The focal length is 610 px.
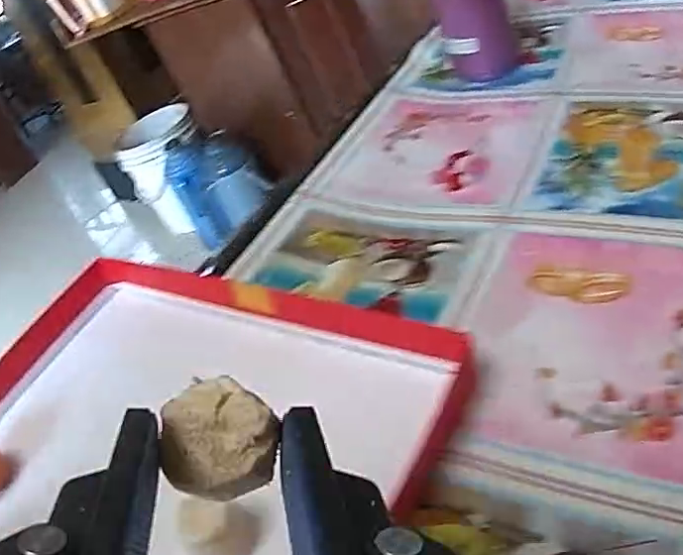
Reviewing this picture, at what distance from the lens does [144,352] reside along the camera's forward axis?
335 mm

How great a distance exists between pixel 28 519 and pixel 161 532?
0.080 m

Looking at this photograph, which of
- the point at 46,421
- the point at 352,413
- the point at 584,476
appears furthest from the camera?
the point at 46,421

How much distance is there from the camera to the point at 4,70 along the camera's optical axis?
143.60 inches

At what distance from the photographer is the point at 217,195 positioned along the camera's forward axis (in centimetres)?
166.0

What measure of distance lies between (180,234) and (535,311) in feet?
6.169

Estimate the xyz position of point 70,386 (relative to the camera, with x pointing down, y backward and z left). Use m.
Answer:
(0.065, -0.329, 0.157)

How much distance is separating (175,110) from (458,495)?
1932mm

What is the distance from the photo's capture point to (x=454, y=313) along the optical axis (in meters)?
0.300

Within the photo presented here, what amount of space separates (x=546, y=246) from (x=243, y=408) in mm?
235

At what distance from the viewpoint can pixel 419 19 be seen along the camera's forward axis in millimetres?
1363

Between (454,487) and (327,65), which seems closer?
(454,487)

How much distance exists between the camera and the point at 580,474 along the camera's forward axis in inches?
8.40

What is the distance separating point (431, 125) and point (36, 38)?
2.084 meters

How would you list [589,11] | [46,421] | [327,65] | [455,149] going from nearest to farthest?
[46,421]
[455,149]
[589,11]
[327,65]

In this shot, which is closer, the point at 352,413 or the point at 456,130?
the point at 352,413

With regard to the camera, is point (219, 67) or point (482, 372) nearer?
point (482, 372)

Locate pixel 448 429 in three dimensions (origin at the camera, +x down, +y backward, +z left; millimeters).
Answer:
(61, -240, -45)

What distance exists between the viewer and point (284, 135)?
5.449ft

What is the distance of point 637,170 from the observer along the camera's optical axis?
0.327m

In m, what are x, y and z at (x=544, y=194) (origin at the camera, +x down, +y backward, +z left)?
(-0.047, -0.343, -0.121)

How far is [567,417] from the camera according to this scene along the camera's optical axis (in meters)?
0.234

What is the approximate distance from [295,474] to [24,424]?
283 mm
